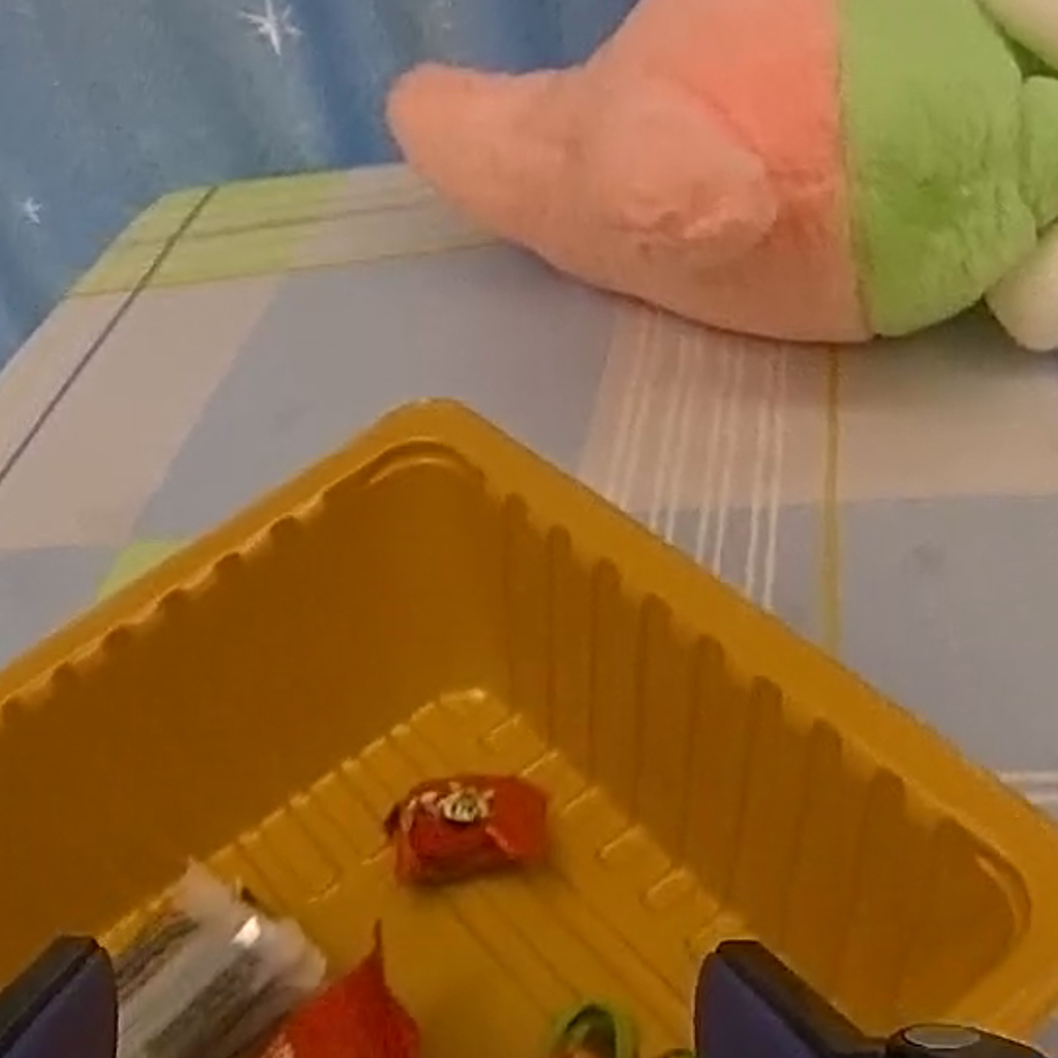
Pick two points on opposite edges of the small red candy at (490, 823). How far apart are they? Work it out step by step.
Real span ≈ 3.7 cm
Endpoints: (386, 844), (548, 812)
Span in the image = √((548 - 386)² + (844 - 812)²) = 165 px
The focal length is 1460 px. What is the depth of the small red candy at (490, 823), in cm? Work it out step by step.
Distance = focal length × real span / span in the image = 1460 × 3.7 / 165 = 32.7 cm
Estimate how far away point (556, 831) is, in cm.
33.0
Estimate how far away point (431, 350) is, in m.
0.506
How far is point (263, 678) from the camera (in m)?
0.347
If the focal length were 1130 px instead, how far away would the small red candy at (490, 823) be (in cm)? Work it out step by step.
Distance = focal length × real span / span in the image = 1130 × 3.7 / 165 = 25.3 cm
